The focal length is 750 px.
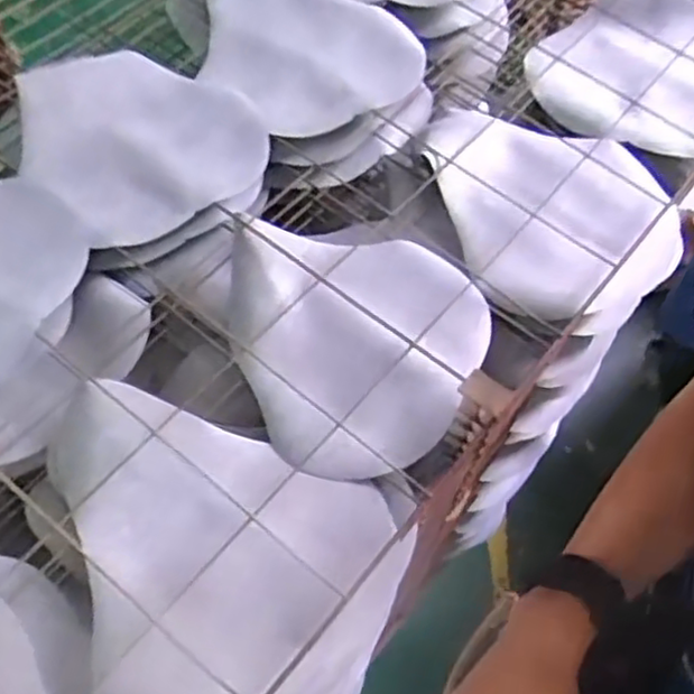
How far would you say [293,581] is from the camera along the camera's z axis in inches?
21.55

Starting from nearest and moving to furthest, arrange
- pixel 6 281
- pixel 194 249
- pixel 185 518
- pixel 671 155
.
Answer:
pixel 185 518 → pixel 6 281 → pixel 194 249 → pixel 671 155

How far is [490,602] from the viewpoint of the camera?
1.510m

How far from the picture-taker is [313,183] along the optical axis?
781 millimetres

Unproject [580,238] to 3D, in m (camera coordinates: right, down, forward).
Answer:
(0.232, -0.108, 0.751)

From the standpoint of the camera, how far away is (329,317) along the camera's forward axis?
67.6 cm

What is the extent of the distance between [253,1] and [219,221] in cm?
30.1

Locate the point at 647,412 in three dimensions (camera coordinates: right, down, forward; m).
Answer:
(0.697, 0.151, 1.739)

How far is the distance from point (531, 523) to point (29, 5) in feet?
4.264

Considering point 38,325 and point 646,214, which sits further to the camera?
point 646,214

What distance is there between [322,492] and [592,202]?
0.425m

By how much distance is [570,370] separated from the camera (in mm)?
752

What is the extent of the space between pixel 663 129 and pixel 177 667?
0.726 meters

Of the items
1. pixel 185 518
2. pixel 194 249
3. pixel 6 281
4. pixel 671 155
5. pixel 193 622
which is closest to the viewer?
pixel 193 622

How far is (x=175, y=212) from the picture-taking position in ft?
2.315

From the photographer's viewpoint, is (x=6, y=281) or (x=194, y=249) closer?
(x=6, y=281)

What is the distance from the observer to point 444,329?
68.5 centimetres

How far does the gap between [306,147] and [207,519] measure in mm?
402

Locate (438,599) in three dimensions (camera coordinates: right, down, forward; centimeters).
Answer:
(18.6, 51.0, 150.1)

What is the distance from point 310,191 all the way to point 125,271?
0.210m

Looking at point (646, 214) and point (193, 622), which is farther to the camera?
point (646, 214)

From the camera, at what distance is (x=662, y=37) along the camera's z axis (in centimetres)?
89.5

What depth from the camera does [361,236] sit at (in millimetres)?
741
